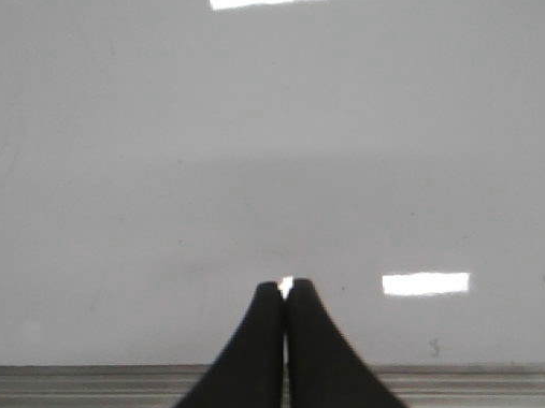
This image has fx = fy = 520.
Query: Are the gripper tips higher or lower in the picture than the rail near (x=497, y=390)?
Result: Higher.
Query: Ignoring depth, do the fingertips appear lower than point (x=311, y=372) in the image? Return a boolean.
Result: False.
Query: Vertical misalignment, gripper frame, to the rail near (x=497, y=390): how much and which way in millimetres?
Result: 47 mm down.
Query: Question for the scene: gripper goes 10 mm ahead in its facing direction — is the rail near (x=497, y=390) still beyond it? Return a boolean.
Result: True
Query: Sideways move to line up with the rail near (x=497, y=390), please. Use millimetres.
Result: 64 mm right.
